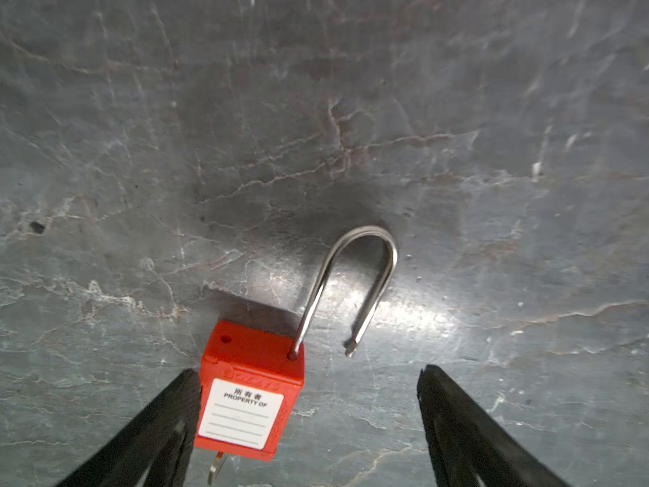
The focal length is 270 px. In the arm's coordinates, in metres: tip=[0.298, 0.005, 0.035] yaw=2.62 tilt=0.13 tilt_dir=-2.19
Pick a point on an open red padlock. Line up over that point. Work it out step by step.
Open red padlock: pixel (250, 405)
Spot straight below the gripper: (306, 354)
Error right in the image ≈ -0.022 m
Error up in the image ≈ -0.015 m
Image right, in the arm's axes = (cos(yaw), sin(yaw)) = (cos(2.62), sin(2.62)) = (-0.867, 0.498)
Image up, in the arm's axes = (-sin(yaw), cos(yaw)) = (-0.498, -0.867)
Move = error right × image right + error up × image up = -0.022 × (-0.867, 0.498) + (-0.015) × (-0.498, -0.867) = (0.027, 0.002) m
Goal = tip + move = (0.298, 0.005) + (0.027, 0.002) = (0.325, 0.007) m
Distance to move = √(0.027² + 0.002²) = 0.027 m
Already lined up (within 0.02 m)? 0.027 ≥ 0.02, so no
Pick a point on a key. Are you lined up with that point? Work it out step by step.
Key: pixel (216, 466)
Spot straight below the gripper: (306, 354)
Error right in the image ≈ -0.049 m
Error up in the image ≈ -0.081 m
Image right, in the arm's axes = (cos(yaw), sin(yaw)) = (cos(2.62), sin(2.62)) = (-0.867, 0.498)
Image up, in the arm's axes = (-sin(yaw), cos(yaw)) = (-0.498, -0.867)
Move = error right × image right + error up × image up = -0.049 × (-0.867, 0.498) + (-0.081) × (-0.498, -0.867) = (0.083, 0.046) m
Goal = tip + move = (0.298, 0.005) + (0.083, 0.046) = (0.381, 0.051) m
Distance to move = √(0.083² + 0.046²) = 0.095 m
Lined up (within 0.02 m)? 0.095 ≥ 0.02, so no
